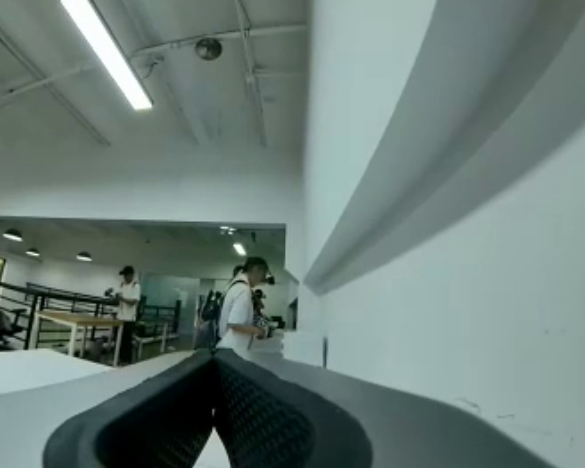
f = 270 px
- is the surface at x=57, y=256 nearer to camera compared to the surface at x=414, y=308
= no
- The surface at x=428, y=38 closer than 0.46m to the lens?
= yes
- Which is at a greater distance from the camera, the surface at x=263, y=220 or the surface at x=125, y=9?
= surface at x=263, y=220
- Find the distance between the surface at x=330, y=331 and the camera. Use metres.
= 1.92
- Please report the distance between the lens and the surface at x=336, y=222. Use metres.
= 1.03
